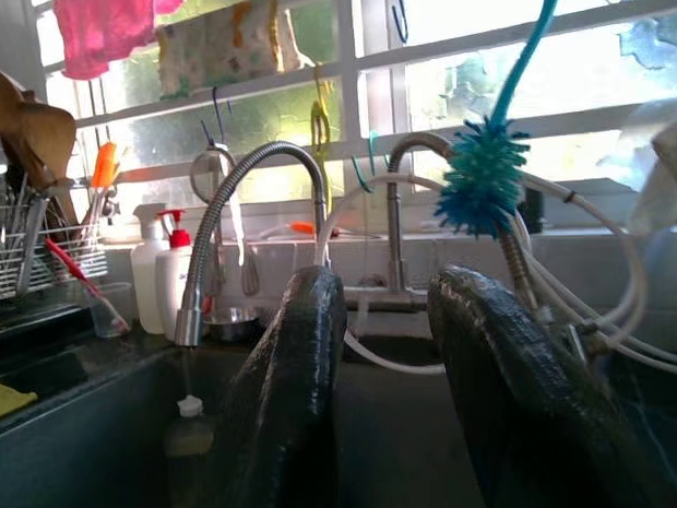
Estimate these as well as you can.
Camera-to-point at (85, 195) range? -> approximately 0.712m
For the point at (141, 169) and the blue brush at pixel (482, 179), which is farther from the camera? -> the point at (141, 169)
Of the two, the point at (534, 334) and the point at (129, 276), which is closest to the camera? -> the point at (534, 334)
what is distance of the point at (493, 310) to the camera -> approximately 0.074m
